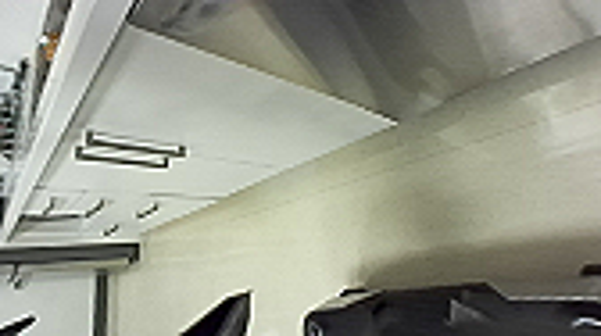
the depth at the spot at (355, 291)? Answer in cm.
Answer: Approximately 92.8 cm.
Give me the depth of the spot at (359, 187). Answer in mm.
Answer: Close to 1094 mm.
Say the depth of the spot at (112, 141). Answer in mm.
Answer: About 794 mm.
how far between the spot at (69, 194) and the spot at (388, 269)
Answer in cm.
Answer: Roughly 116.3 cm.
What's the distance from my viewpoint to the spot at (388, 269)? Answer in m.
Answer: Its depth is about 0.981 m.
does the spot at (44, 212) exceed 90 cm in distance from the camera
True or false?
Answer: true
